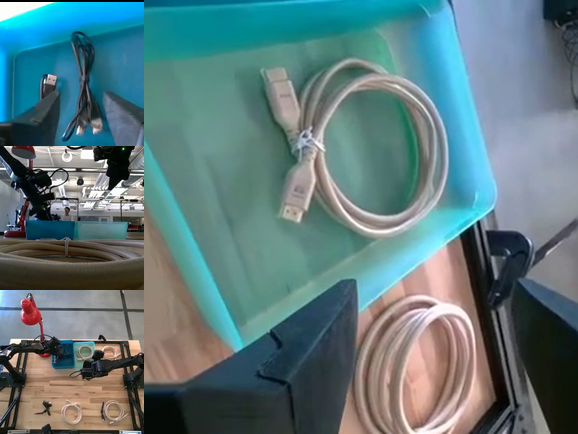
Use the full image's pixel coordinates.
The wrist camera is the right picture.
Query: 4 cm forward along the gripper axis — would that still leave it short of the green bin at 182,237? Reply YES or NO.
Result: YES
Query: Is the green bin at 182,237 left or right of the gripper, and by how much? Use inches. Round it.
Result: 5 in to the left
